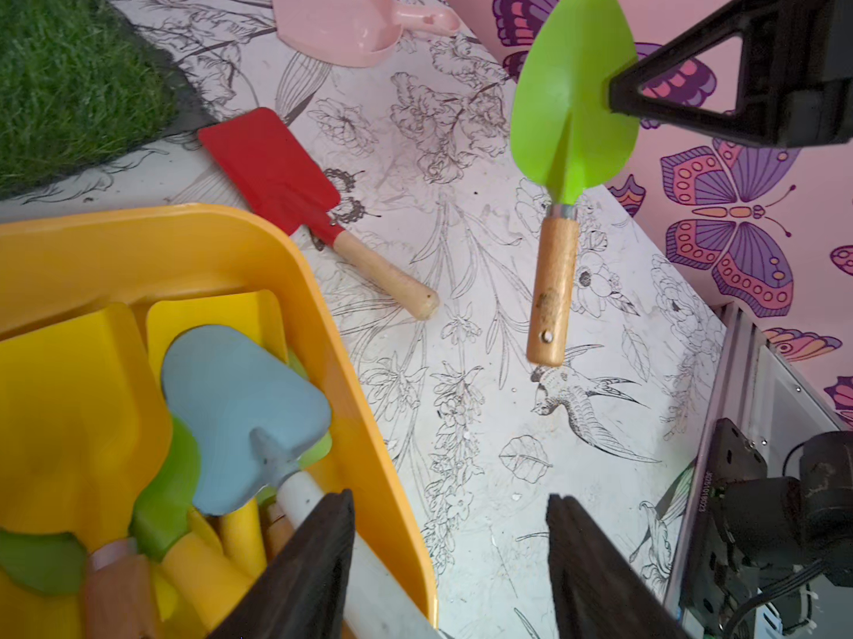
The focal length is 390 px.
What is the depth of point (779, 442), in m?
0.461
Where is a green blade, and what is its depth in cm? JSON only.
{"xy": [167, 483], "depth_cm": 17.6}
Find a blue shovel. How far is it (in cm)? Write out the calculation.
Location: (240, 413)
Edges: (227, 327), (269, 486)
Apparent span = √((269 − 227)² + (486 − 327)²) = 164 px
True span ≈ 8.3 cm
Depth = focal length × true span ÷ apparent span = 390 × 8.3 ÷ 164 = 19.7 cm
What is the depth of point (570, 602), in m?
0.087
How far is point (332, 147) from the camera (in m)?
0.337
